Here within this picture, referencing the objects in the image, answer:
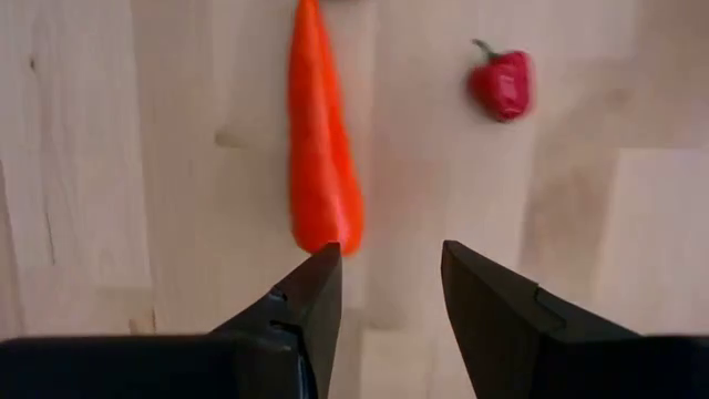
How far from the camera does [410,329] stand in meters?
0.23

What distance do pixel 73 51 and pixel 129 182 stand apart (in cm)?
8.2

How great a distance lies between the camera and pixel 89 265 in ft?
0.78

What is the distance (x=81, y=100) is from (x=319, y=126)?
15.4 centimetres

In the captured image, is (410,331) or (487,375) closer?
(487,375)

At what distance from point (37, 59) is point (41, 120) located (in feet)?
0.12

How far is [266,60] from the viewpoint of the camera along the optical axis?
0.682ft

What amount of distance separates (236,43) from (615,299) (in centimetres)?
27.5

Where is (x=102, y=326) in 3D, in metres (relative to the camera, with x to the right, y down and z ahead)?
(-0.171, 0.087, 0.247)

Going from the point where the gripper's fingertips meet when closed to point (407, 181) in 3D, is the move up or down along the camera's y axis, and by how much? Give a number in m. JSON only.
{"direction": "up", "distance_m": 0.029}

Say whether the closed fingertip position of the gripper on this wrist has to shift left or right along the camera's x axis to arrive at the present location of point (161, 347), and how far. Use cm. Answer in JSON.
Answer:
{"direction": "left", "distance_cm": 3.0}

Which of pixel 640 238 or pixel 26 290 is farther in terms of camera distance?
pixel 26 290

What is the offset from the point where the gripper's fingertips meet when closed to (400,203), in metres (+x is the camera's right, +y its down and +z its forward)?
(0.019, -0.016, 0.109)

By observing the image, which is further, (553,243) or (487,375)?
(553,243)

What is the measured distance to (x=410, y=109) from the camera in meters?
0.21

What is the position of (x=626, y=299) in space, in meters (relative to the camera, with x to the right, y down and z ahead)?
(0.170, 0.062, 0.221)

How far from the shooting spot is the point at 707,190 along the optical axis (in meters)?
0.21

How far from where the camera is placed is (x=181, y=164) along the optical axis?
0.22 m

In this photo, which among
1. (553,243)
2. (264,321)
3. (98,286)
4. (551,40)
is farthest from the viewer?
(98,286)

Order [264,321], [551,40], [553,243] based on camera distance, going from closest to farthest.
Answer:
[264,321]
[551,40]
[553,243]

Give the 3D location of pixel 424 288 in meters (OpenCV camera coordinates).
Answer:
(0.046, 0.056, 0.228)

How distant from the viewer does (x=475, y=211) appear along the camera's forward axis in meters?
0.22

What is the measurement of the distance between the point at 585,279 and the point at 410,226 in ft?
0.37

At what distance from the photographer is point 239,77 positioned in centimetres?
21.0

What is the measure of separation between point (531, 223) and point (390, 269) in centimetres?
8.9

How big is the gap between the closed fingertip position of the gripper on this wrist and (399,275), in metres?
0.12

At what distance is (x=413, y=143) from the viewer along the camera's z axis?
21.1 centimetres
